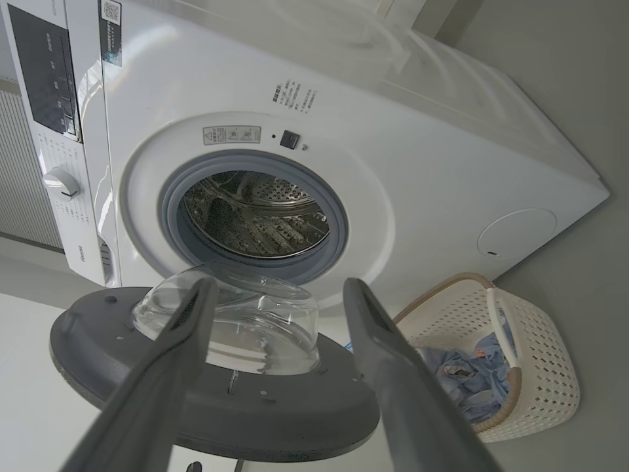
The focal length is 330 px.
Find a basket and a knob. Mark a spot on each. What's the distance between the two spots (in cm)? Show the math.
Basket: at (449, 318), depth ≈ 59.6 cm
Knob: at (59, 182), depth ≈ 50.5 cm
Gap across the image ≈ 70.3 cm
Depth gap = 59.6 - 50.5 = 9.1 cm
Distance = sqrt(gap across the image^2 + depth gap^2) = sqrt(70.3^2 + 9.1^2) = 70.9 cm
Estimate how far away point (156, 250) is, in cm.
64.3
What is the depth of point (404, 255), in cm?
55.0
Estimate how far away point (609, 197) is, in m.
0.44
